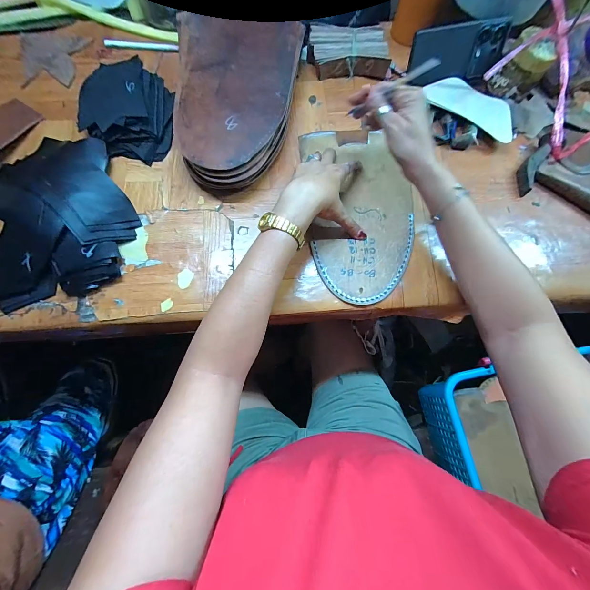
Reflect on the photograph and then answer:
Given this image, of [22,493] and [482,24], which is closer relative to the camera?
[482,24]

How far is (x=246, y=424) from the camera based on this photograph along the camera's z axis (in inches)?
20.54

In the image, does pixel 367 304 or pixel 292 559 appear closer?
pixel 292 559

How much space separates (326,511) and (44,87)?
0.75 meters

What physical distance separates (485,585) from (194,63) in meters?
0.66

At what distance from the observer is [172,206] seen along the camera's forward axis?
16.36 inches

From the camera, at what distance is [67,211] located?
375mm

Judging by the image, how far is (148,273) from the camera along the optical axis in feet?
1.27

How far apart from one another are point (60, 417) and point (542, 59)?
3.534 ft

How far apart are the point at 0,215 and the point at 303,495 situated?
1.800 feet

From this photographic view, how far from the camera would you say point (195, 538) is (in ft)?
0.64

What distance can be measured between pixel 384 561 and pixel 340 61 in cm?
65.2

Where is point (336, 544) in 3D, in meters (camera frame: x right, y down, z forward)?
(0.030, 0.180, 0.198)

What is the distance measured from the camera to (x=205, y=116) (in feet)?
1.33

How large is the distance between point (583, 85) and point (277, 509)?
2.686ft

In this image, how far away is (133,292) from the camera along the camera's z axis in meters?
0.38

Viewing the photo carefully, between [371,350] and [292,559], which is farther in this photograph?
[371,350]

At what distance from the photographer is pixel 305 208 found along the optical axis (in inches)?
12.12

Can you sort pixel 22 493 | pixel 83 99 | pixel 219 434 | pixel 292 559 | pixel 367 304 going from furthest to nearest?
pixel 22 493
pixel 83 99
pixel 367 304
pixel 219 434
pixel 292 559

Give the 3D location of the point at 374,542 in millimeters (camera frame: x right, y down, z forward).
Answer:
(57, 177, 196)

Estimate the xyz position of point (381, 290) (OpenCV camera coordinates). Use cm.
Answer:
(12.1, -0.6, 38.2)

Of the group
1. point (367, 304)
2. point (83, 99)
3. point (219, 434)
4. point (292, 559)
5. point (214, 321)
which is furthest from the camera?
point (83, 99)

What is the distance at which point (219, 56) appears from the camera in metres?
0.44
